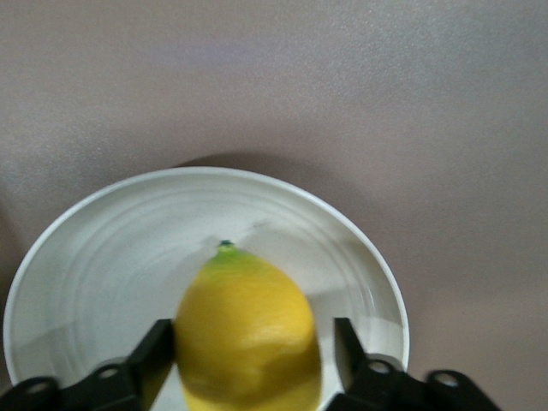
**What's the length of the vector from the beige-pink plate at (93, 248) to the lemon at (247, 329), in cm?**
9.4 centimetres

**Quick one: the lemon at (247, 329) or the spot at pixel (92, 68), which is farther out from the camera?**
The spot at pixel (92, 68)

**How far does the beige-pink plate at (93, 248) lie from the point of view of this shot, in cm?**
16.5 centimetres

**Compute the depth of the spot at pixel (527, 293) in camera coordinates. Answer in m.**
0.190 metres

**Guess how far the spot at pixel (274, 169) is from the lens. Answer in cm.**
16.9 centimetres

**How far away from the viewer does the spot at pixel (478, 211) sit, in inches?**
6.9 inches

